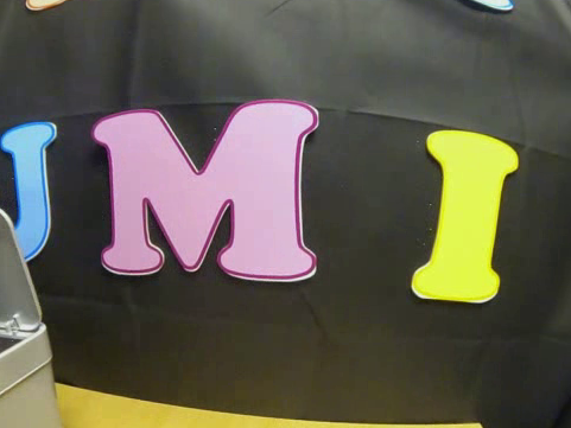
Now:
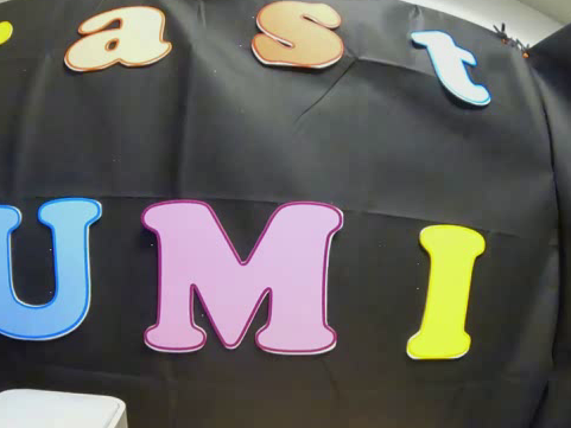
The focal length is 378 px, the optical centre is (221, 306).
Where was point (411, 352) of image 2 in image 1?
[418, 289]
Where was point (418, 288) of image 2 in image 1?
[426, 207]
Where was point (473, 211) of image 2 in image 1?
[501, 120]
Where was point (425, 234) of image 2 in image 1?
[434, 140]
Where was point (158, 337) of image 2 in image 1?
[114, 258]
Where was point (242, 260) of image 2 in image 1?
[198, 168]
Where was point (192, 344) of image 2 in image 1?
[149, 266]
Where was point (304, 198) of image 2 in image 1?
[270, 97]
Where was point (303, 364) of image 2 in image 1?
[278, 295]
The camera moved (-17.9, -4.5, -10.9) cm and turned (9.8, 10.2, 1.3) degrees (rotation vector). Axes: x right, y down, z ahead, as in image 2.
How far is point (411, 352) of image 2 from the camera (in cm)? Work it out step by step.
In image 1: (418, 289)
Lens distortion: too large to triangulate
Depth by eye: about 71.5 cm
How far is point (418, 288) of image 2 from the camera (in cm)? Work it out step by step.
In image 1: (426, 207)
Lens distortion: too large to triangulate
Depth by eye: about 69.1 cm
